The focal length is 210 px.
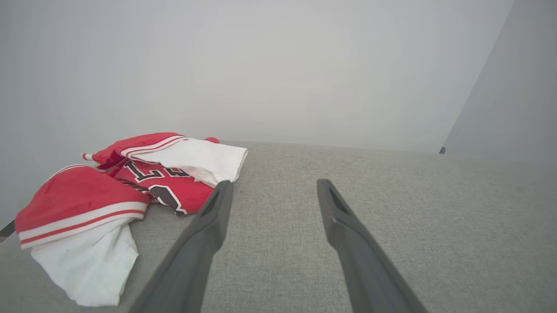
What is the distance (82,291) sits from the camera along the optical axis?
0.582 ft

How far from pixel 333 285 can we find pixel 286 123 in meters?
0.481

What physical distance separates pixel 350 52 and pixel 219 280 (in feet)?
1.821

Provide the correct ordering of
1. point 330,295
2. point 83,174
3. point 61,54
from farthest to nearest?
1. point 61,54
2. point 83,174
3. point 330,295

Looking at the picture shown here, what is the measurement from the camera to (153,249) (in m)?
0.219

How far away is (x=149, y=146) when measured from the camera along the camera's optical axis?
0.277 meters

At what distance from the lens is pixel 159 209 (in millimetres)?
265

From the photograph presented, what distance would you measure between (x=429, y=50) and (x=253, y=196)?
591mm

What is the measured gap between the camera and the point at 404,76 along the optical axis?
57.5 cm

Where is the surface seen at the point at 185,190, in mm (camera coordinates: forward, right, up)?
(243, -104, -47)

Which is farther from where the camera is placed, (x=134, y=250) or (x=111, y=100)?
(x=111, y=100)

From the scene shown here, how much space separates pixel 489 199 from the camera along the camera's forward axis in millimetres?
299

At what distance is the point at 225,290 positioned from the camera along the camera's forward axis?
187 mm

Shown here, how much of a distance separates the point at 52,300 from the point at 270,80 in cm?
53.4

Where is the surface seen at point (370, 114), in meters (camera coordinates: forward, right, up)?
(0.629, 0.277, 0.103)

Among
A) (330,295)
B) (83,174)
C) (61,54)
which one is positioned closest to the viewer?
(330,295)

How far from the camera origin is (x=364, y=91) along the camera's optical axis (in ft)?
1.949

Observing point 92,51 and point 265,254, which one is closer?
point 265,254

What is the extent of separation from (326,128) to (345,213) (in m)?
0.585

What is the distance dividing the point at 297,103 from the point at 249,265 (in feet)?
1.545

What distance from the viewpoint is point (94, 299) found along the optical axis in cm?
17.4

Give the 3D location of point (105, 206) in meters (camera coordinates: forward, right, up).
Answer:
(0.222, -0.181, -0.061)

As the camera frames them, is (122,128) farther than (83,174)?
Yes
